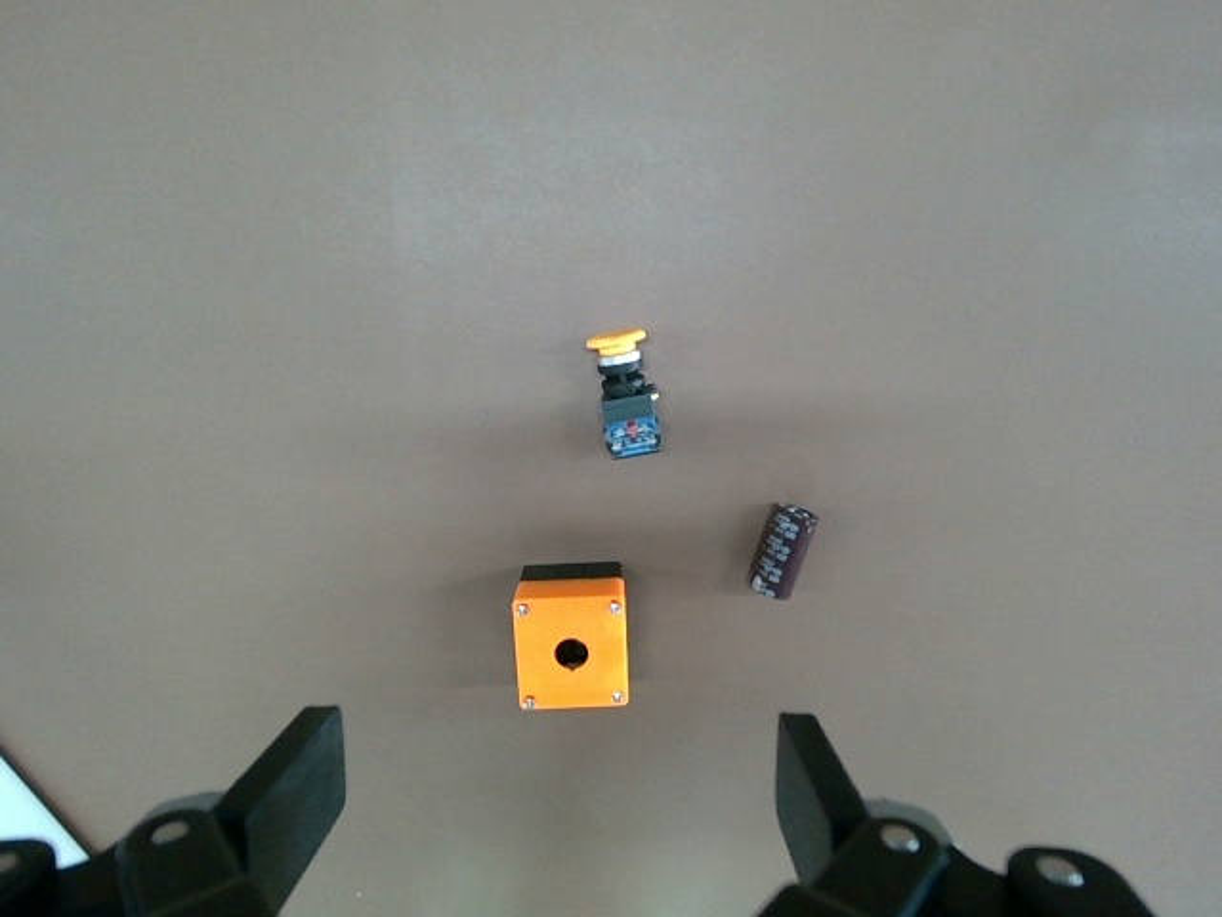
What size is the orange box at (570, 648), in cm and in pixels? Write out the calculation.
Physical span ≈ 9.5 cm
Endpoints: (566, 564), (573, 707)
Apparent span = √((573 - 566)² + (707 - 564)²) = 143 px
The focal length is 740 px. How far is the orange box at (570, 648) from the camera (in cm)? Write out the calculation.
Depth = focal length · physical span / apparent span = 740 · 9.5 / 143 = 49.2 cm
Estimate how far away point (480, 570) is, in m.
0.53
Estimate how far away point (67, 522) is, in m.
0.51
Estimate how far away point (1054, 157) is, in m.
0.47
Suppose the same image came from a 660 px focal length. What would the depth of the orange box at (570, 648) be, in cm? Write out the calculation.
Depth = focal length · physical span / apparent span = 660 · 9.5 / 143 = 43.8 cm
